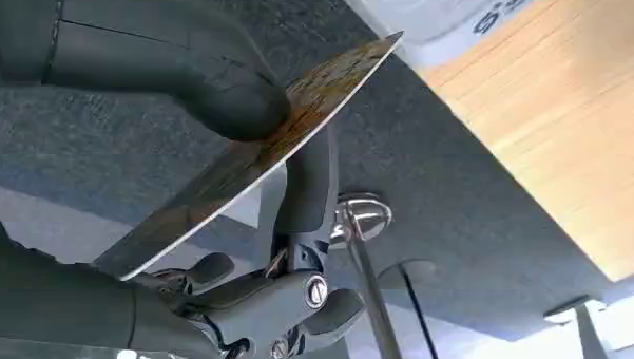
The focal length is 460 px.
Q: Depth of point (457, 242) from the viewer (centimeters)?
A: 209.1
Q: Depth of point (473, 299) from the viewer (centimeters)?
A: 274.3
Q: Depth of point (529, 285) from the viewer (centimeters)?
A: 277.6
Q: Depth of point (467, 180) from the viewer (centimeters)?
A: 171.0
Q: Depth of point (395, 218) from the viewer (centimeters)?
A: 180.1
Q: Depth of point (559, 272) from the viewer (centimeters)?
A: 272.3
